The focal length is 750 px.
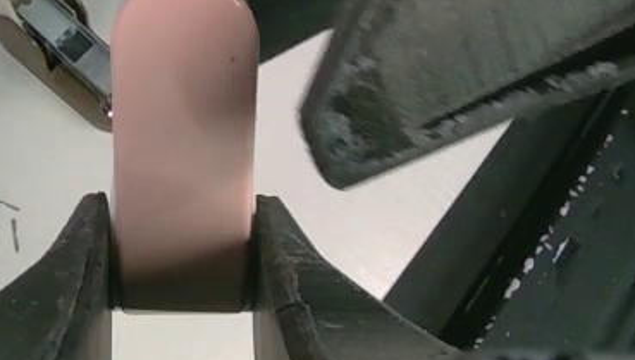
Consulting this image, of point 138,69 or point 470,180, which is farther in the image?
point 470,180

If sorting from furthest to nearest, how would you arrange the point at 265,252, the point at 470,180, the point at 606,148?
the point at 606,148 > the point at 470,180 > the point at 265,252

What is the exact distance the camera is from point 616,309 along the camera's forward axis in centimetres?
35.2

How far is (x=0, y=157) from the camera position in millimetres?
264

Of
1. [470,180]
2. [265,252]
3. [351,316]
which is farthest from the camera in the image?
[470,180]

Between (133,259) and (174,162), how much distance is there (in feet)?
0.06

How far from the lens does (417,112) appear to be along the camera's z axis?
0.316 feet

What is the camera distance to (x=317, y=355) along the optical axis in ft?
0.25

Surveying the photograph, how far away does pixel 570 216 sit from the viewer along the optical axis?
1.171 ft

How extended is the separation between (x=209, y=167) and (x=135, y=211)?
0.046 ft

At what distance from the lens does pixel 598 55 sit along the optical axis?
3.87 inches

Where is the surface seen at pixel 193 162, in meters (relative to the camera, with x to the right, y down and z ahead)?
(-0.020, -0.003, 0.115)

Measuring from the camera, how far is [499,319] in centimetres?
33.0

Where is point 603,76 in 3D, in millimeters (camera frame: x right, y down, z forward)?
(35, -13, 98)

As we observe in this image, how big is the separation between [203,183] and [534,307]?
0.25 meters

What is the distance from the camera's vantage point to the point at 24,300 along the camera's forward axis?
89 mm

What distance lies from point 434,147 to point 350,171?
11mm

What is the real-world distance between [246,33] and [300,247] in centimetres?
3.3

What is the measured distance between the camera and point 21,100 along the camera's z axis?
0.27 m

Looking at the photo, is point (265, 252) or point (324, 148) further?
point (265, 252)

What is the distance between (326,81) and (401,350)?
0.03m

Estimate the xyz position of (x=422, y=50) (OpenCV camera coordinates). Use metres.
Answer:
(0.013, -0.016, 0.094)

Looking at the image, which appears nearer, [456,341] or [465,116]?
[465,116]
